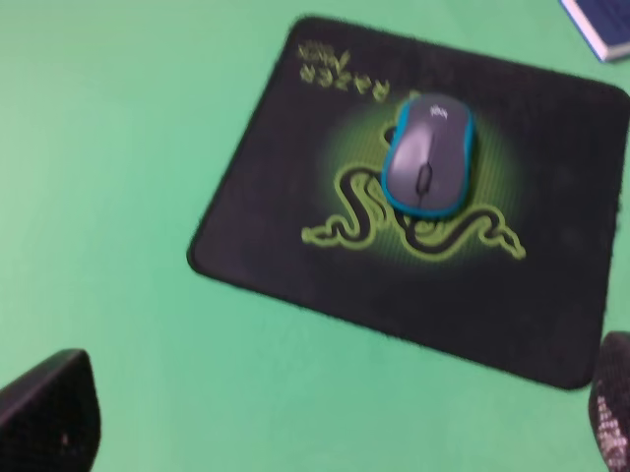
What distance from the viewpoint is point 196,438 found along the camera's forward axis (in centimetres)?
36.1

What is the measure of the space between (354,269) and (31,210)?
23.4 centimetres

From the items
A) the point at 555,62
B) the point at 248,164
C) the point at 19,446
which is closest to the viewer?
the point at 19,446

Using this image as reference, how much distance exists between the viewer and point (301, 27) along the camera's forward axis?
1.650ft

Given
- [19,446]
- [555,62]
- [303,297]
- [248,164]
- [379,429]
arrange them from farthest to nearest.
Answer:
[555,62] → [248,164] → [303,297] → [379,429] → [19,446]

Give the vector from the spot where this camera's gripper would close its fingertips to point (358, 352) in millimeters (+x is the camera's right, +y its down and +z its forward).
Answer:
(21, 42, 259)

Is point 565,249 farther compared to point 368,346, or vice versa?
point 565,249

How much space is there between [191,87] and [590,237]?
0.32 meters

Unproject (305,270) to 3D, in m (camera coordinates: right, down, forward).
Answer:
(-0.011, 0.021, 0.407)

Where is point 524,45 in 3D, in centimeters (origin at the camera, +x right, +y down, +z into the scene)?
(16.6, -15.9, 49.3)

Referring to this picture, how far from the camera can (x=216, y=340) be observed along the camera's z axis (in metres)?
0.39

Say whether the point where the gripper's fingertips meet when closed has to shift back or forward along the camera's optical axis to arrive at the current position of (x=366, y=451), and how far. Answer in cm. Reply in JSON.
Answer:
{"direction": "forward", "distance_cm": 23.3}

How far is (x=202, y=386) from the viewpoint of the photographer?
0.37m

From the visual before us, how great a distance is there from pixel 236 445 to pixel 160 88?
280mm

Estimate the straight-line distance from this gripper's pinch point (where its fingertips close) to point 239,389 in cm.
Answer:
26.3

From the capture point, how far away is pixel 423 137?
41.3 cm

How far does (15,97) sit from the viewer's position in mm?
472

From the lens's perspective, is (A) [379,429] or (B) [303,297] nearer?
(A) [379,429]

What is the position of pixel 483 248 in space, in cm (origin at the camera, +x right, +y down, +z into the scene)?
(11.2, 0.6, 41.3)

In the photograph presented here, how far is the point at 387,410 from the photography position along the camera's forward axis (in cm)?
36.7

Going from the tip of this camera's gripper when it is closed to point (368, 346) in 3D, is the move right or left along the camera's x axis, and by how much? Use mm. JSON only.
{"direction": "right", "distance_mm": 27}

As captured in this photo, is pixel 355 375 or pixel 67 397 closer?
pixel 67 397

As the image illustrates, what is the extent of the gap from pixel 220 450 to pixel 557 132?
13.03 inches

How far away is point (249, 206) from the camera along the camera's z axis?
0.43 meters

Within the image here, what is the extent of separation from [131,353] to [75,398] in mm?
302

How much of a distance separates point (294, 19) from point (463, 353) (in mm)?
309

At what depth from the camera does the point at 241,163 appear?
44.5 centimetres
